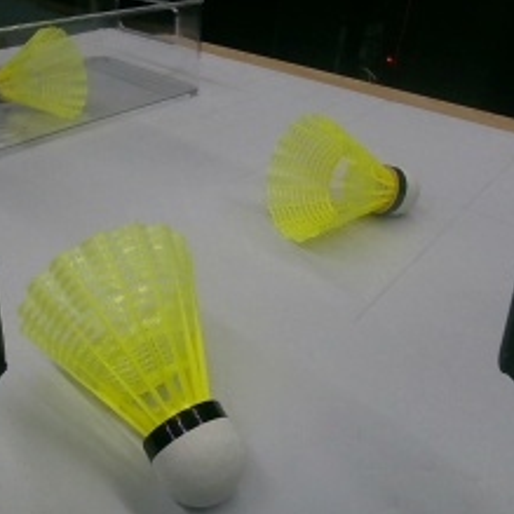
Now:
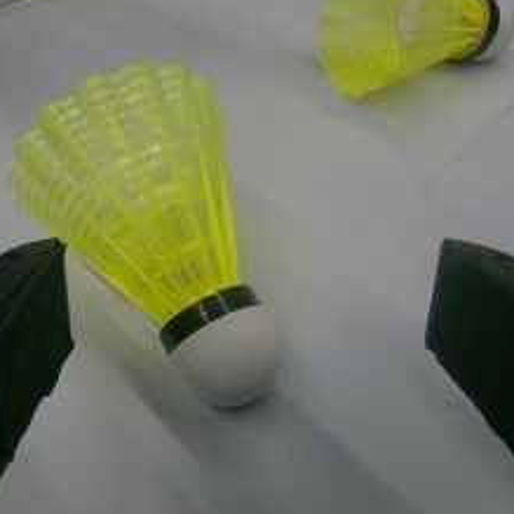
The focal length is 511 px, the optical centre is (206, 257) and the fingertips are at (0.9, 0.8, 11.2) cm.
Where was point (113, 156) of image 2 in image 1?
[111, 294]
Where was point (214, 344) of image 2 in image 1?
[191, 450]
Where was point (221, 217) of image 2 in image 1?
[195, 344]
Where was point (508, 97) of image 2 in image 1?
[418, 245]
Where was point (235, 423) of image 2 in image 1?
out of view
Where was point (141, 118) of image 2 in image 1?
[134, 264]
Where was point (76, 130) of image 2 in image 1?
[82, 273]
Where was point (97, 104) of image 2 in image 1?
[99, 253]
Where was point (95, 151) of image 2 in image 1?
[96, 290]
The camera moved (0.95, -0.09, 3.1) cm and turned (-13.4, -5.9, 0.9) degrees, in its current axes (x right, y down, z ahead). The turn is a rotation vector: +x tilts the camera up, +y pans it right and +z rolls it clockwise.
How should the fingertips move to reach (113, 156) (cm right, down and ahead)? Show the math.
Same point in image 1: (111, 294)
Lens distortion: small
Corrected for the turn = (111, 294) rotated by (13.4, 5.9, -0.9) degrees = (164, 175)
Disparity in x = 164 − 113 = 51 px
Pixels from centre = 164 − 206 = -42 px
Depth = (focal length × move right − pixels from centre × move ahead) ÷ disparity = (511 × 0.95 − (-42) × 3.1) ÷ 51 = (485.45 − (-130.2)) ÷ 51 = 615.65 ÷ 51 = 12.1 cm
Right of the camera = (x − centre x) × depth ÷ focal length = (113 − 206) × 12.1 ÷ 511 = -2.2 cm
Down from the camera = (y − centre y) × depth ÷ focal length = (156 − 257) × 12.1 ÷ 511 = -2.4 cm
Offset = (right, down, depth) − fingertips = (-2.2, -2.4, 12.1) − (0.9, 0.8, 11.2) = (-3.1, -3.2, 0.9) cm
Between the fingers? no
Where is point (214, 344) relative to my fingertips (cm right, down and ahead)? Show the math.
Same point in image 1: (191, 450)
Lens distortion: small
Corrected for the turn = (191, 450) rotated by (13.4, 5.9, -0.9) degrees = (245, 322)
Disparity in x = 245 − 214 = 31 px
Pixels from centre = 245 − 206 = 39 px
Depth = (focal length × move right − pixels from centre × move ahead) ÷ disparity = (511 × 0.95 − 39 × 3.1) ÷ 31 = (485.45 − 120.9) ÷ 31 = 364.55 ÷ 31 = 11.8 cm
Right of the camera = (x − centre x) × depth ÷ focal length = (214 − 206) × 11.8 ÷ 511 = 0.2 cm
Down from the camera = (y − centre y) × depth ÷ focal length = (344 − 257) × 11.8 ÷ 511 = 2.0 cm
Offset = (right, down, depth) − fingertips = (0.2, 2.0, 11.8) − (0.9, 0.8, 11.2) = (-0.7, 1.2, 0.6) cm
Between the fingers? maybe
